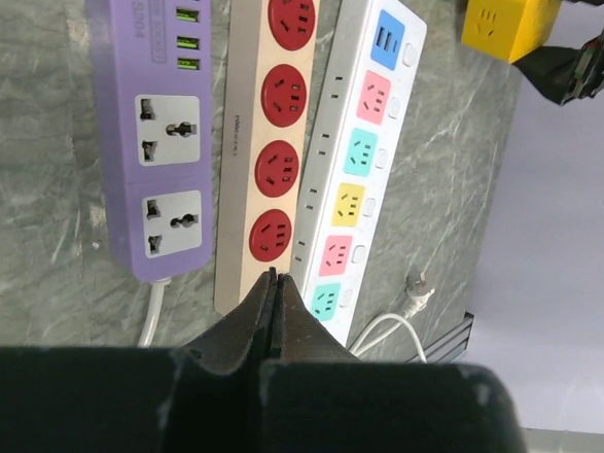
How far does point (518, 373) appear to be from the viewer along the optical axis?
68.9 centimetres

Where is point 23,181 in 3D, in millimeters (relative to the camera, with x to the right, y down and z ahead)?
(-132, -21, 187)

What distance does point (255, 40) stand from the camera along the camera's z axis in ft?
0.741

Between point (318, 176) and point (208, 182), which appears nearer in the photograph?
point (208, 182)

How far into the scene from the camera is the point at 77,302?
221mm

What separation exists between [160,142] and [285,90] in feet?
0.283

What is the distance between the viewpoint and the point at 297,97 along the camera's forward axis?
254mm

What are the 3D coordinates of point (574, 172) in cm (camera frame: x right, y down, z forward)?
(38.8, -7.7, 57.5)

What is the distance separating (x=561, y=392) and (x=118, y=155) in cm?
74.2

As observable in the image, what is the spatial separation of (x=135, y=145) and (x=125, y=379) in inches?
7.04

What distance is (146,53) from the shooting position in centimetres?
18.3

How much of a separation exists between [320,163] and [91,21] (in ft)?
0.560

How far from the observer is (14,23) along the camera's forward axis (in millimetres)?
170

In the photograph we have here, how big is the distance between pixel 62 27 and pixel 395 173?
0.313m

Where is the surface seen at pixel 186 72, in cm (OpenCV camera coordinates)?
(-5.7, -7.6, 19.9)

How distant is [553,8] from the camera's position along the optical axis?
0.371 meters

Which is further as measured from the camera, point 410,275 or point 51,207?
point 410,275

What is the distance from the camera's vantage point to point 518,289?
2.168 ft

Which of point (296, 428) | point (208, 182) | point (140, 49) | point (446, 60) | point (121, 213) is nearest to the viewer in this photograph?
point (296, 428)

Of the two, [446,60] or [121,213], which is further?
[446,60]

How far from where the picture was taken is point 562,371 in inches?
25.04

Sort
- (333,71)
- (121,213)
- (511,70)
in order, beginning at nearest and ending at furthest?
(121,213) → (333,71) → (511,70)
